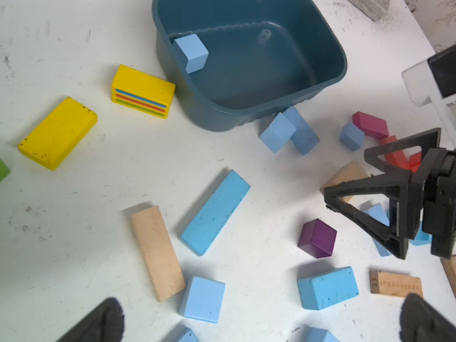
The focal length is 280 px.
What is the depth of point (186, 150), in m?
0.31
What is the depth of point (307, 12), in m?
0.42
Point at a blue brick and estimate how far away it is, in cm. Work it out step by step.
Position in the image: (200, 306)
Opposite edges: (183, 295), (221, 303)
Apparent span = √((221 - 183)² + (303 - 295)²) = 39 px
Physical span ≈ 3.3 cm
Depth = focal length · physical span / apparent span = 280 · 3.3 / 39 = 23.7 cm
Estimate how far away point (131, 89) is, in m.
0.28
